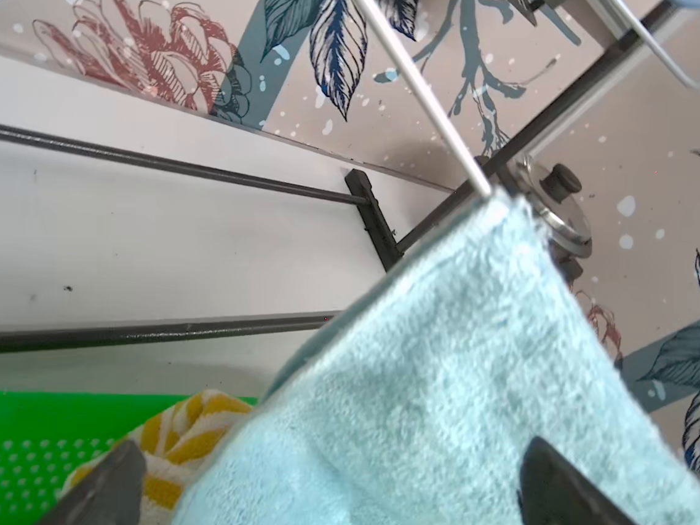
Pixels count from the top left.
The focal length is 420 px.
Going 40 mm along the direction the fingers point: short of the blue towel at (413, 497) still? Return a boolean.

false

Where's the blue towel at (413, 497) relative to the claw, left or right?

right

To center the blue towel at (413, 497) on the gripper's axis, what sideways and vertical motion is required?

right 27 mm and down 49 mm

